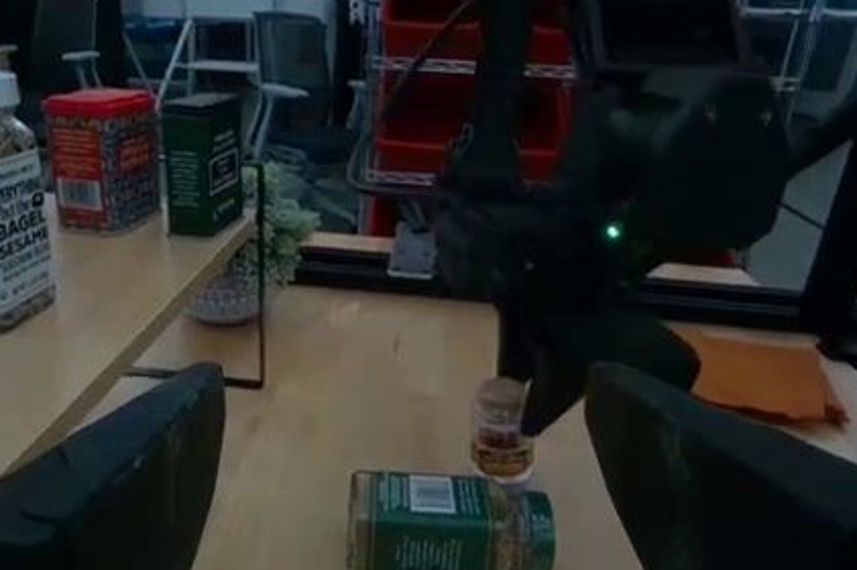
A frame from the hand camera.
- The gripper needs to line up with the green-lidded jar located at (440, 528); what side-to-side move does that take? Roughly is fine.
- 0.04 meters right
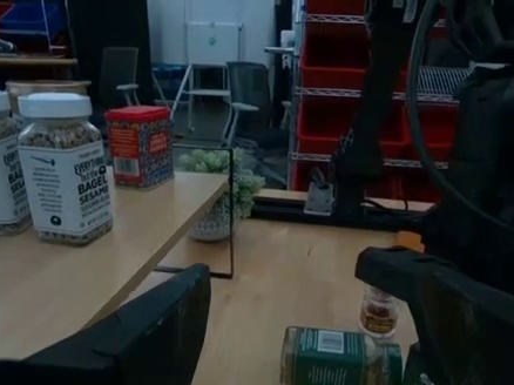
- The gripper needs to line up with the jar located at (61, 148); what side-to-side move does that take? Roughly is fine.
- 0.16 meters left
